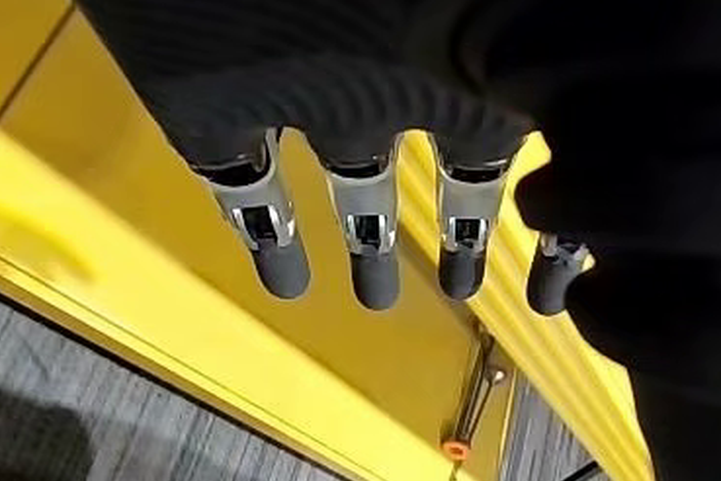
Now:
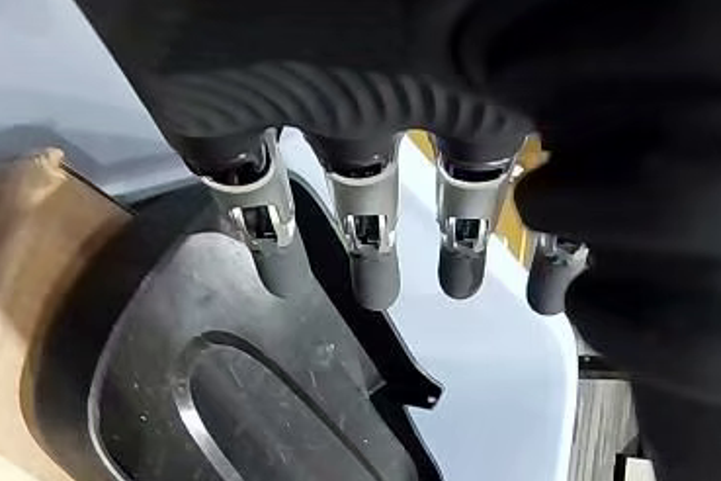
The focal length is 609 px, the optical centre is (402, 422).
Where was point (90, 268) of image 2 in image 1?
out of view
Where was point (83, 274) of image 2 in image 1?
out of view
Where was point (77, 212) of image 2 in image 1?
out of view
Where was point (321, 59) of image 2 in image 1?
on the gripper
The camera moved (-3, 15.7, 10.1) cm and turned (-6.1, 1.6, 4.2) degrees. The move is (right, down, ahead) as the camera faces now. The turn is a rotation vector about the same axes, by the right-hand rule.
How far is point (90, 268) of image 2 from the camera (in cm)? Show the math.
Match in image 1: out of view, so can't triangulate
Estimated depth ≈ 18.9 cm
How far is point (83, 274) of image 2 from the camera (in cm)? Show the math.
Match in image 1: out of view, so can't triangulate
Estimated depth ≈ 18.9 cm
